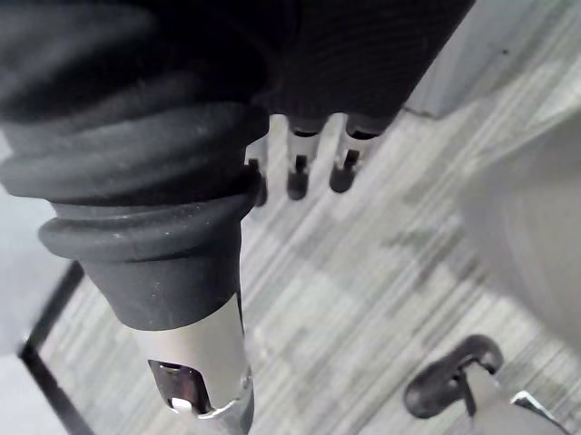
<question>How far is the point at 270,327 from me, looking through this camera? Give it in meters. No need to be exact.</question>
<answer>0.60 m.</answer>
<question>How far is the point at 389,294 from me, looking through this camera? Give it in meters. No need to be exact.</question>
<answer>0.56 m.</answer>
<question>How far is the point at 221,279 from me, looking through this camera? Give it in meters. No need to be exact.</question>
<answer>0.06 m.</answer>
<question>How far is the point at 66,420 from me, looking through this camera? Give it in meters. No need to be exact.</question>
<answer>0.74 m.</answer>
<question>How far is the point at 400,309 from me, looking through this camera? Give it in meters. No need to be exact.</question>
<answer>0.55 m.</answer>
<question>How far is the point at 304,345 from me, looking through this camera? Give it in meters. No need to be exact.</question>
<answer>0.62 m.</answer>
